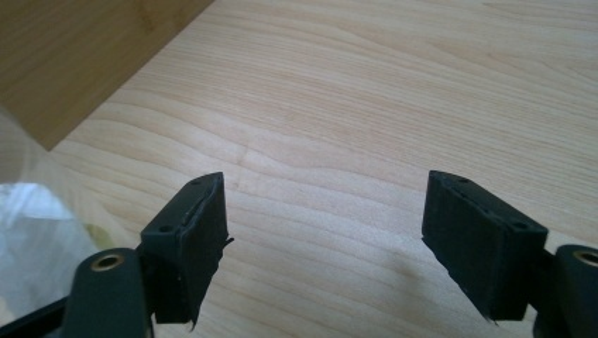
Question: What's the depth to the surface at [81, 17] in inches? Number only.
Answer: 6.1

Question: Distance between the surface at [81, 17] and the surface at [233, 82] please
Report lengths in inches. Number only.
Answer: 3.2

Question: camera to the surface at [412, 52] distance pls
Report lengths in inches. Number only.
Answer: 7.2

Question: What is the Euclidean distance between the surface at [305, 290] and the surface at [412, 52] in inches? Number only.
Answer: 5.9

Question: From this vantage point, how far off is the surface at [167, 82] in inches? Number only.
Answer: 7.4

